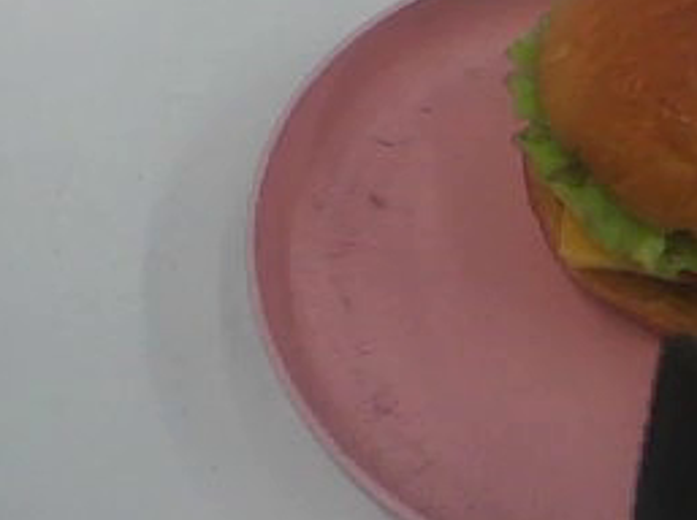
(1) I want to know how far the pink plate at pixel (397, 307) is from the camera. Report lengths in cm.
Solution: 40.1 centimeters.
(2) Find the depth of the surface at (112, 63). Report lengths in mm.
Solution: 460 millimeters.
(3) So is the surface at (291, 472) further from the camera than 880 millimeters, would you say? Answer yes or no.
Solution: No.
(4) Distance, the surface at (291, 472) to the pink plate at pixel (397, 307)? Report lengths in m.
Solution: 0.057 meters.
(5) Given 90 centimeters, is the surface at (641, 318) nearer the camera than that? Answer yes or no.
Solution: Yes.
